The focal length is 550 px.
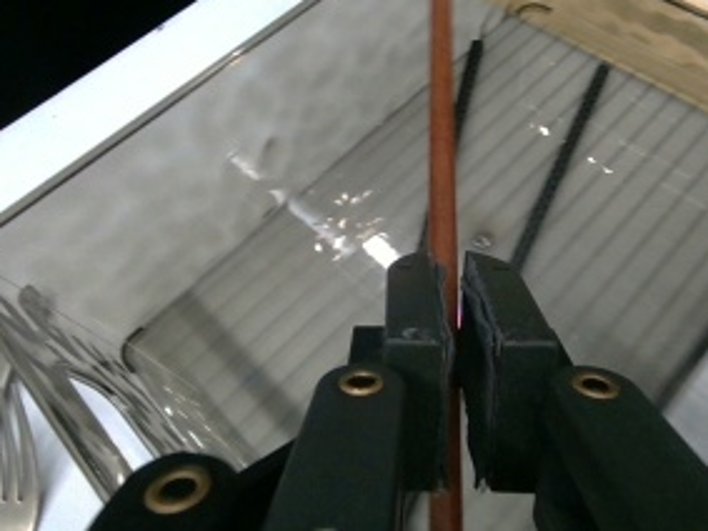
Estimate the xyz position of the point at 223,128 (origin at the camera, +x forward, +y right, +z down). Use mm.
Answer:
(188, -44, -47)

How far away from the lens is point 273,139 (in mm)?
206

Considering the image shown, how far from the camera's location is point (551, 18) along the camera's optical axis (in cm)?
25.6

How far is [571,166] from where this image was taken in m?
0.218

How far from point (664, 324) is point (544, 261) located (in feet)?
0.152

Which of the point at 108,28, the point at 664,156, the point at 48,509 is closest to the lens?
the point at 48,509

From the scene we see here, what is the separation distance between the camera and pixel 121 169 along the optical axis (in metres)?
0.170

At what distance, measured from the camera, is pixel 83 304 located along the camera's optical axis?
0.190 m

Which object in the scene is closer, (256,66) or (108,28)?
(256,66)

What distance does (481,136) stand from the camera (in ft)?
0.764

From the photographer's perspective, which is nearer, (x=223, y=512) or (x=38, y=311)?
(x=223, y=512)

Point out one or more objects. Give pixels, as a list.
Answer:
- brown chopstick (441,106)

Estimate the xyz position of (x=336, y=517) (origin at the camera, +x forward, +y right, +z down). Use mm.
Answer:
(49, -1, 22)

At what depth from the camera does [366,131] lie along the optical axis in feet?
0.791

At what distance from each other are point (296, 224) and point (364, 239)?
3.0 cm

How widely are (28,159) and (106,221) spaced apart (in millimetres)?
129

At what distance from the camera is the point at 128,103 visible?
281 mm
